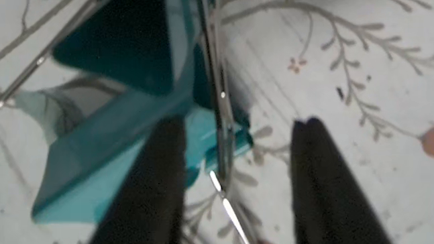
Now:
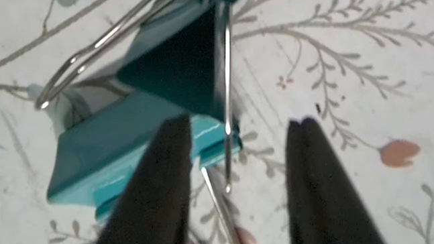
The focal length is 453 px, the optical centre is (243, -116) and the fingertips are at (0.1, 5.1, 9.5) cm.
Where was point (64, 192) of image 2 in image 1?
[48, 209]
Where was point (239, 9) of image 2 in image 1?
out of view
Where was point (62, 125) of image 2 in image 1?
[54, 133]
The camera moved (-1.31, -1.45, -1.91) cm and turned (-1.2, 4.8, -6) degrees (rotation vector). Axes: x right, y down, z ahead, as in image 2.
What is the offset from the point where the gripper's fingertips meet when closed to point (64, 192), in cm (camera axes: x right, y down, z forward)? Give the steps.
Match in image 1: (48, 209)
Lens distortion: small
Corrected for the turn = (48, 209) rotated by (1.2, -4.8, 6) degrees = (-30, 184)
Disparity in x = -30 - 64 = -94 px
Pixels from centre = -30 - 243 = -273 px
Depth = (focal length × move right - pixels from centre × move ahead) / disparity = (453 × (-1.31) - (-273) × (-1.91)) / (-94) = (-593.43 - 521.43) / (-94) = -1114.86 / (-94) = 11.9 cm
Right of the camera ≈ -4.7 cm
Down from the camera ≈ 7.6 cm
From the fingertips = (right, down, depth) - fingertips = (-4.7, 7.6, 11.9) - (0.1, 5.1, 9.5) = (-4.8, 2.5, 2.4) cm
Would closing now pinch that exact spot? no
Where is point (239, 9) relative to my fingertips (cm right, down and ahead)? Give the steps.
Match in image 1: out of view, so can't triangulate
Depth by eye ≈ 13.6 cm
Right of the camera ≈ -0.1 cm
Down from the camera ≈ 3.5 cm
From the fingertips = (right, down, depth) - fingertips = (-0.1, 3.5, 13.6) - (0.1, 5.1, 9.5) = (-0.2, -1.6, 4.1) cm
Would closing now pinch that exact spot? no
